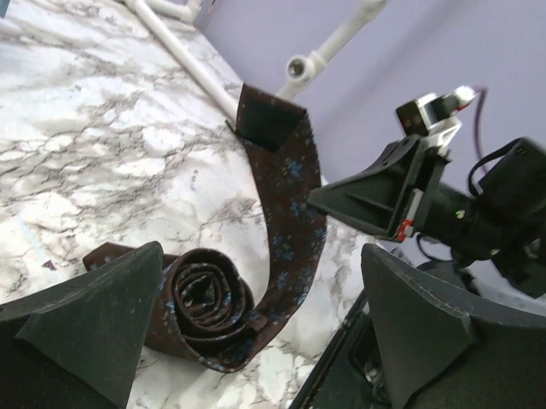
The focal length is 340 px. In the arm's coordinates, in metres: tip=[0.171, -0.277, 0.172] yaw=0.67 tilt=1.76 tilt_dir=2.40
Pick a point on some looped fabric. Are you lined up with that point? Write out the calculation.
Looped fabric: at (207, 321)
Spot straight below the gripper: (113, 388)
Gap right in the picture ≈ 0.043 m
Gap up in the picture ≈ 0.053 m
Picture right, in the arm's axes = (cos(yaw), sin(yaw)) = (cos(0.67), sin(0.67)) = (0.784, 0.621)
Picture up, in the arm's axes = (-sin(yaw), cos(yaw)) = (-0.621, 0.784)
Move = gap right × picture right + gap up × picture up = 0.043 × (0.784, 0.621) + 0.053 × (-0.621, 0.784) = (0.001, 0.068) m
Target = tip + move = (0.171, -0.277) + (0.001, 0.068) = (0.172, -0.209) m
Length of the move = √(0.001² + 0.068²) = 0.068 m
Lined up (within 0.02 m)? 0.068 ≥ 0.02, so no
